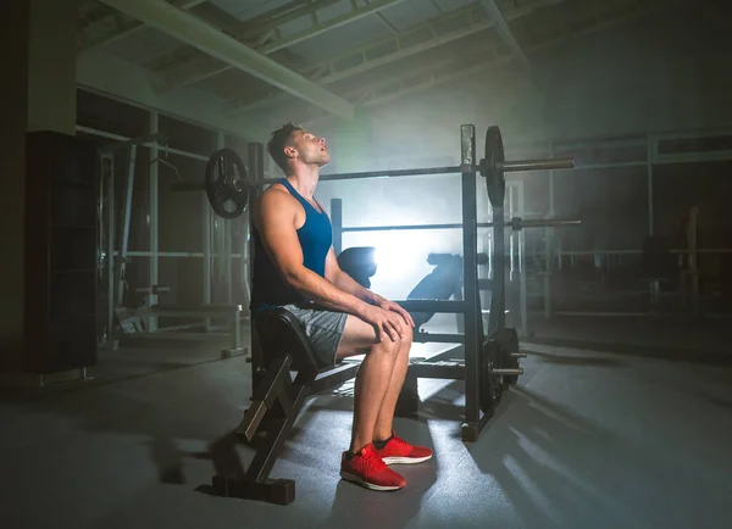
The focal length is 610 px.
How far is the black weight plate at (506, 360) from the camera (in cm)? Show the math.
Edge pixels: (509, 327), (506, 386)
Actual size ~ 27.4 cm
Size in the image = sqrt((509 - 506)**2 + (386 - 327)**2) = 59 px
Distance from the camera = focal length * actual size / size in the image = 610 * 27.4 / 59 = 283.3 cm
